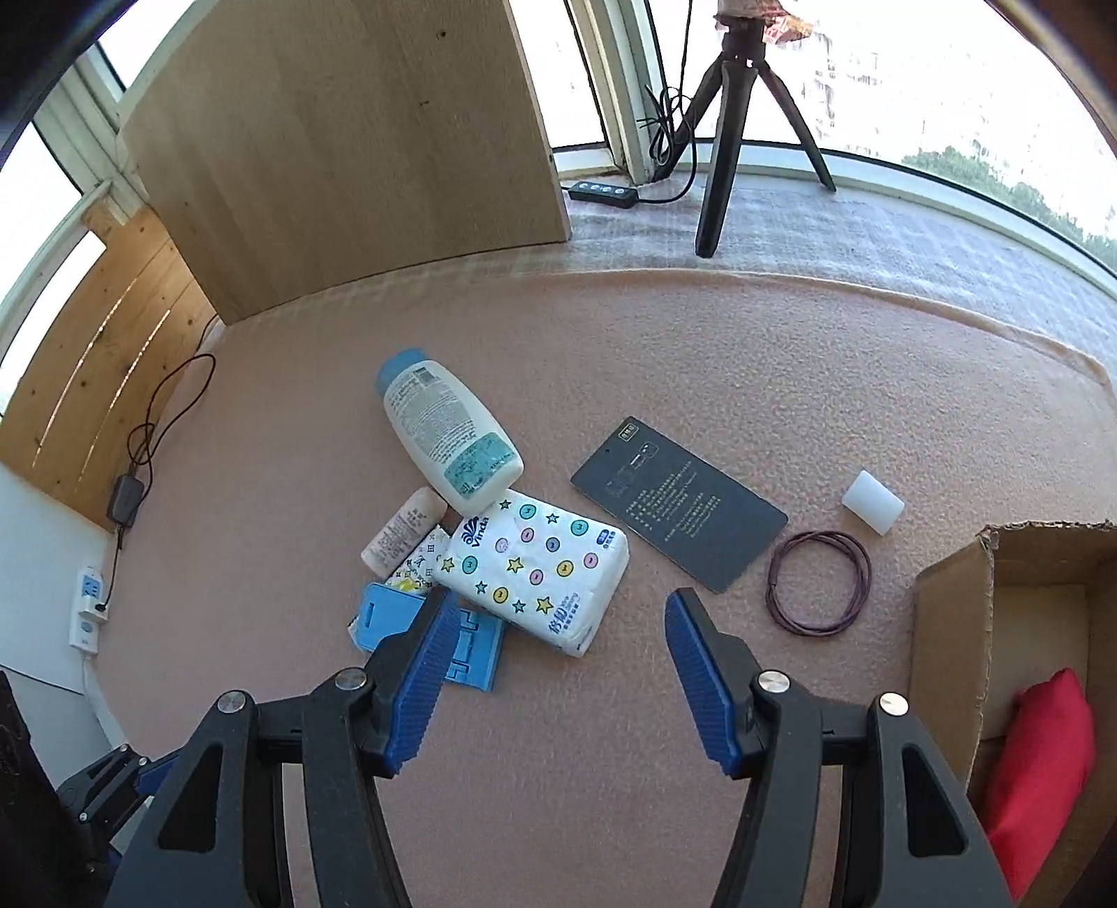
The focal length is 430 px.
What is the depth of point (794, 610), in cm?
16.5
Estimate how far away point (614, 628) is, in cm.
18.4
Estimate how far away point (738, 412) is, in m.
0.211
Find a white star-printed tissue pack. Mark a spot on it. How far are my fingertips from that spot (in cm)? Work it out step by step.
Where the fingertips would meet: at (564, 604), depth ≈ 12.9 cm
White star-printed tissue pack: at (533, 562), depth ≈ 17.6 cm
Ahead = object depth - fingertip depth = 17.6 - 12.9 = 4.7 cm
Right of the fingertips ≈ -1.3 cm
Down from the fingertips ≈ -0.5 cm
Straight-line distance = √(ahead² + right² + down²) = √(4.7² + (-1.3)² + (-0.5)²) = 4.9 cm
